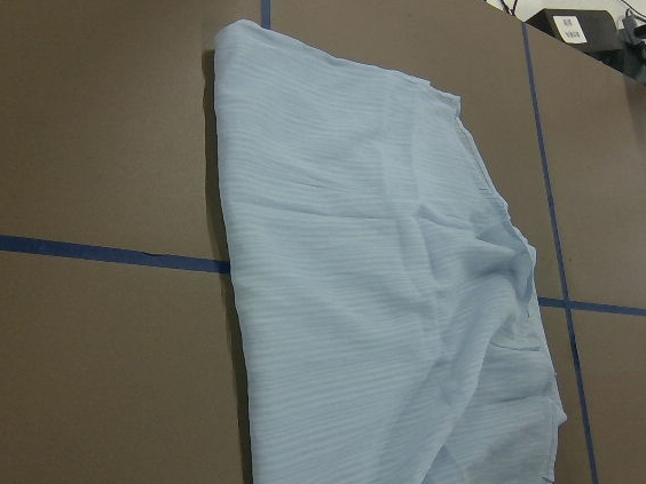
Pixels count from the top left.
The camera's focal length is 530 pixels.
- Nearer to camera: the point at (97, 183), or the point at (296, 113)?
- the point at (97, 183)
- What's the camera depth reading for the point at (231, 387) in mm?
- 385 millimetres
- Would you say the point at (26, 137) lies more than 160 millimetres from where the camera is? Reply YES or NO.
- YES
